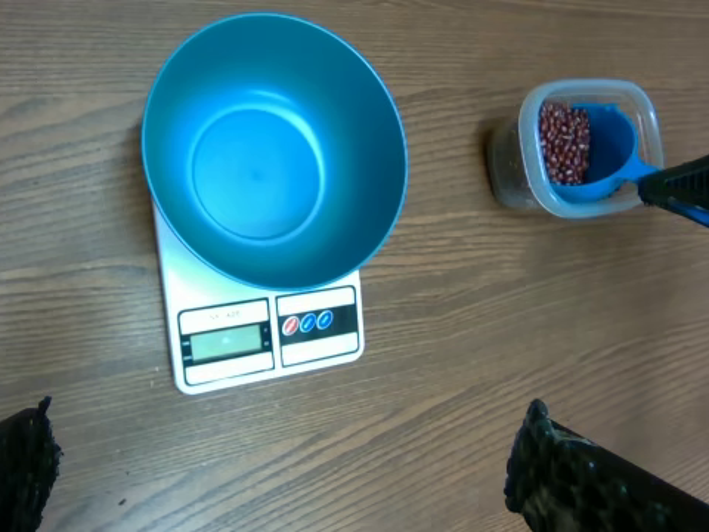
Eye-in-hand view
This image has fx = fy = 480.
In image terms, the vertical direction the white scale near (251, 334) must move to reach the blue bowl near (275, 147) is up.
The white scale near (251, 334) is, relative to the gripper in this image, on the left.
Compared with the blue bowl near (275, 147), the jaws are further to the right in the image.
